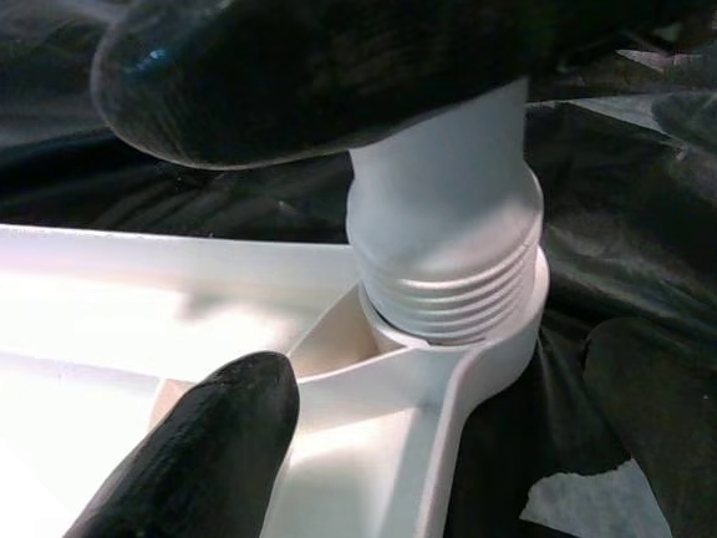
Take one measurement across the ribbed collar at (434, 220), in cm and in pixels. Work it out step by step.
True size ≈ 4.4 cm
Opposite edges: (348, 233), (543, 205)
Size in pixels = sqrt((543 - 348)^2 + (233 - 205)^2) = 197 px
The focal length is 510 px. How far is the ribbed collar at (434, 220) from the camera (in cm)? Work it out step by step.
Distance = focal length * true size / size in pixels = 510 * 4.4 / 197 = 11.4 cm
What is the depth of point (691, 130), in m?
0.199
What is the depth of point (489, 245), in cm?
10.5
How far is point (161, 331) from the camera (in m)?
0.194
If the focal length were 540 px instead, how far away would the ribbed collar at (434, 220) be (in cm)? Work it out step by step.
Distance = focal length * true size / size in pixels = 540 * 4.4 / 197 = 12.1 cm
